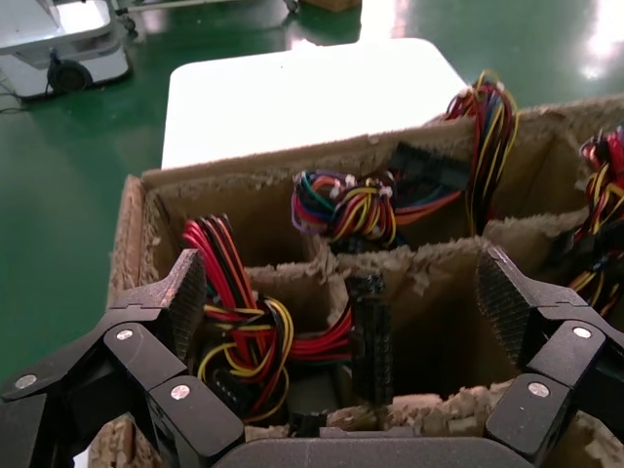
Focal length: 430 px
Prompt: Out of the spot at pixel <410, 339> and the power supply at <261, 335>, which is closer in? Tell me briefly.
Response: Closer: the power supply at <261, 335>

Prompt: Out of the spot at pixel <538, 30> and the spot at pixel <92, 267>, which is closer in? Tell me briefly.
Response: Closer: the spot at pixel <92, 267>

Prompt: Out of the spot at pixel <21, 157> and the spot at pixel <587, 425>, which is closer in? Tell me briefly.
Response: Closer: the spot at pixel <587, 425>

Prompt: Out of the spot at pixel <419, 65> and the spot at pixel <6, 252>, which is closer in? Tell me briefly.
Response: Closer: the spot at pixel <419, 65>

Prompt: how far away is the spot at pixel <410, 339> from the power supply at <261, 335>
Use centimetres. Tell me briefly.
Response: That's roughly 12.4 cm.

